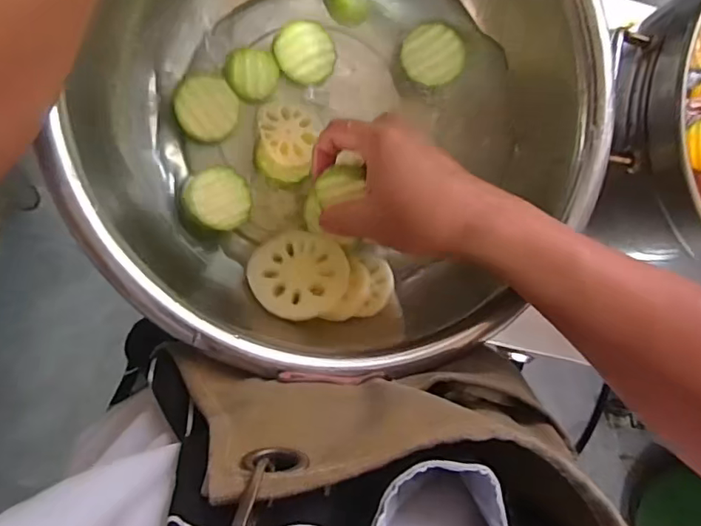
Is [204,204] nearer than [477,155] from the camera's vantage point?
Yes

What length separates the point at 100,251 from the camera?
306mm

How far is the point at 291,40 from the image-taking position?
0.429m

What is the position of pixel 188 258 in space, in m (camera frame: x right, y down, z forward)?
(-0.125, -0.003, 0.415)

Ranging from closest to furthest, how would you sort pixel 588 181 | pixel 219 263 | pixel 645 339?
pixel 645 339 → pixel 588 181 → pixel 219 263

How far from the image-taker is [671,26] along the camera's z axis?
1.667 feet

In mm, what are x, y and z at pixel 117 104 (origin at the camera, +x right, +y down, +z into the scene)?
(-157, -107, 367)

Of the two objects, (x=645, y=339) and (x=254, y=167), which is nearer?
(x=645, y=339)

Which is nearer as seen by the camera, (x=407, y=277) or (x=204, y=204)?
(x=204, y=204)

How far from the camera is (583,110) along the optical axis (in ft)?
1.298

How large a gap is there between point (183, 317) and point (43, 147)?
119 millimetres

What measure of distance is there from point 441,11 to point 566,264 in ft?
0.871

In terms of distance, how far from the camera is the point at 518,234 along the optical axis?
318 millimetres

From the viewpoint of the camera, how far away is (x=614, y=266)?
0.301 m

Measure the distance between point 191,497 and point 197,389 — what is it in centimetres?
12.4

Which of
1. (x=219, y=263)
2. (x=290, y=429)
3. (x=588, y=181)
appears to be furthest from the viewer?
(x=219, y=263)

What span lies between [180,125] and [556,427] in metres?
0.328

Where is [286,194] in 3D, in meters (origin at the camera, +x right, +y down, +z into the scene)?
(-0.052, -0.055, 0.437)

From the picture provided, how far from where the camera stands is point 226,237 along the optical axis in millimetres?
431

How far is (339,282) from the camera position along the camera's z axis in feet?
1.354

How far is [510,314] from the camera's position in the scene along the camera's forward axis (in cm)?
37.0

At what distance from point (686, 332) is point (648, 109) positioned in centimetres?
30.3

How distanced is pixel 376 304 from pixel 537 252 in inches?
5.73
